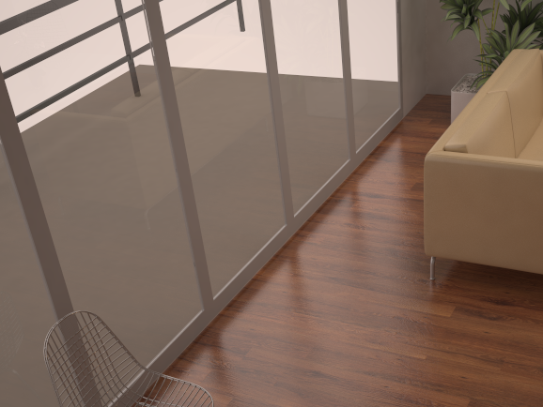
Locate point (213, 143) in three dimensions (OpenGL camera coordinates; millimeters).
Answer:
(-309, 319, -4513)

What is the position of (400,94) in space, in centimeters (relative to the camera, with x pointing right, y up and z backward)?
(105, 88, -690)

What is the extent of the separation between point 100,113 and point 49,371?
1162mm

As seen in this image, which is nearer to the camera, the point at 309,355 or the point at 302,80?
the point at 309,355

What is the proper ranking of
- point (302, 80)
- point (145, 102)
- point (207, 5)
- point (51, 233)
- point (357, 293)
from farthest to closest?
point (302, 80) > point (357, 293) > point (207, 5) > point (145, 102) > point (51, 233)

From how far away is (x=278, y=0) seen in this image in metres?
4.94

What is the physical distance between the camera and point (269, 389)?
13.5 feet

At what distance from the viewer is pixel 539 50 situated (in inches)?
227

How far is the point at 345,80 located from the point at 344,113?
0.77ft

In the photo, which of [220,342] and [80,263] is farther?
[220,342]

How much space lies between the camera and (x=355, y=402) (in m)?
3.97

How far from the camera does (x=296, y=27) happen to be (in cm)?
518

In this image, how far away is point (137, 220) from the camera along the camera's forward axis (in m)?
4.00

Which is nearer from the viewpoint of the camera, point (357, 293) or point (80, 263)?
point (80, 263)

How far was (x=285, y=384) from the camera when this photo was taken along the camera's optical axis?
4.15 metres

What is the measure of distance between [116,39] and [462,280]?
2.39m

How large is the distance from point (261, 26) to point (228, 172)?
840mm

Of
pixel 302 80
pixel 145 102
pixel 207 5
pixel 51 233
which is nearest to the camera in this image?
pixel 51 233

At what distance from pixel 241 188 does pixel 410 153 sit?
80.6 inches

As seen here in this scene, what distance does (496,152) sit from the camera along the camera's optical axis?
480cm

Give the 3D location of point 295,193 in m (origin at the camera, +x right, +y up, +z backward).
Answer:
(0.16, 0.06, -5.46)

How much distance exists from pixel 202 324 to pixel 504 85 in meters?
2.34

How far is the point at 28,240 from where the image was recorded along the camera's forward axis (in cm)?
337
